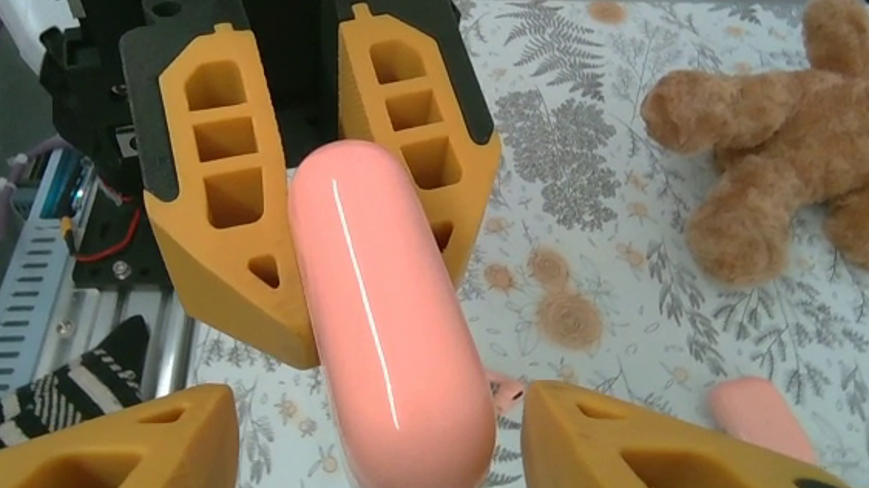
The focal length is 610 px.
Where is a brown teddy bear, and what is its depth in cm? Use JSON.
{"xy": [784, 135], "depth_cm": 45.2}
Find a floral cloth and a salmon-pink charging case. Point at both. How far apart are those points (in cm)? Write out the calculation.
Floral cloth: at (585, 292), depth ≈ 43.8 cm
Salmon-pink charging case: at (408, 385), depth ≈ 7.9 cm
Gap across the image ≈ 15.4 cm
Depth gap = 43.8 - 7.9 = 35.9 cm
Distance = sqrt(gap across the image^2 + depth gap^2) = sqrt(15.4^2 + 35.9^2) = 39.1 cm
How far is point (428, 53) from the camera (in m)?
0.128
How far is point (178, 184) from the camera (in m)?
0.110
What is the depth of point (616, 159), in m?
0.515
